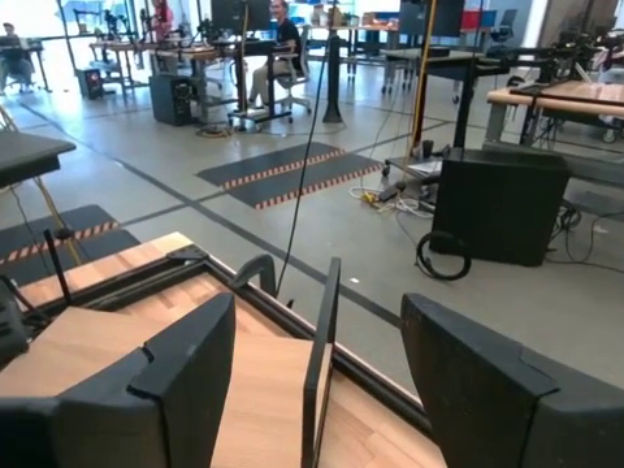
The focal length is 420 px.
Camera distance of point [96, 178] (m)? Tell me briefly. Roughly 3.61 m from the viewpoint.
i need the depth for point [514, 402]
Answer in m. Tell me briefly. Looks like 0.07 m.
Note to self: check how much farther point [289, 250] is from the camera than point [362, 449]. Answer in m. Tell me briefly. Close to 2.14 m.
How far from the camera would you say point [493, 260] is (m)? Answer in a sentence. The depth is 2.41 m.
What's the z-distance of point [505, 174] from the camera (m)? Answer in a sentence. Its depth is about 2.17 m.
